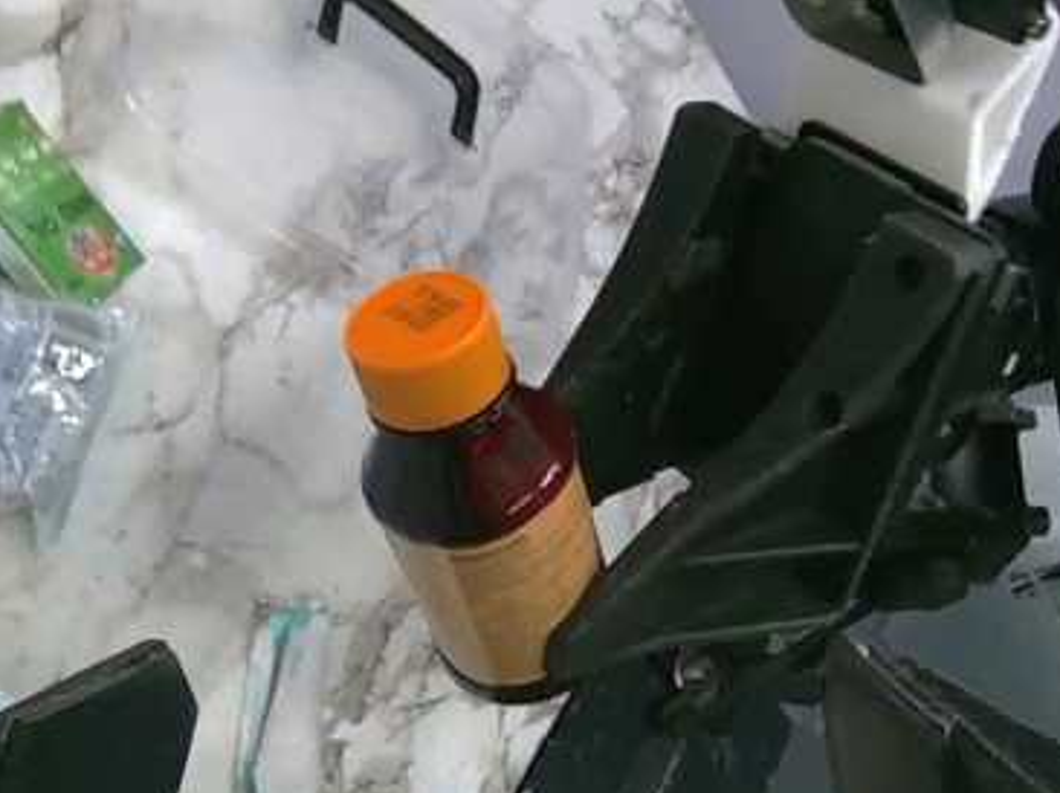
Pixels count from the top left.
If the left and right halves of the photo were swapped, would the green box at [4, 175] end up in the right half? yes
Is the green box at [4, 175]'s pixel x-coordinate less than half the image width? yes
